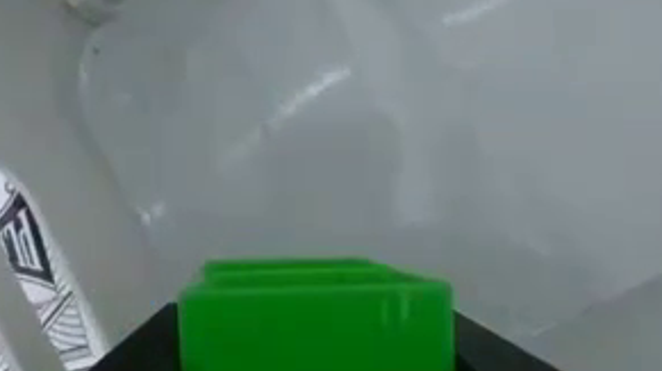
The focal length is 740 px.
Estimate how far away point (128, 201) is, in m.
0.189
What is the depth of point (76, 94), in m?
0.188
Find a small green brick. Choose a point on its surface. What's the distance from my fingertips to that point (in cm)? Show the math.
Where the fingertips would meet: pixel (297, 329), depth ≈ 10.9 cm
Small green brick: pixel (317, 335), depth ≈ 8.5 cm
Ahead = object depth - fingertip depth = 8.5 - 10.9 = -2.4 cm
Right of the fingertips ≈ 0.0 cm
Down from the fingertips ≈ -0.3 cm
Total distance = sqrt(ahead^2 + right^2 + down^2) = sqrt((-2.4)^2 + 0.0^2 + (-0.3)^2) = 2.4 cm
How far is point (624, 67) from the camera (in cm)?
17.1
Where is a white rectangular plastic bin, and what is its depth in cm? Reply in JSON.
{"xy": [487, 37], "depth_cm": 17.5}
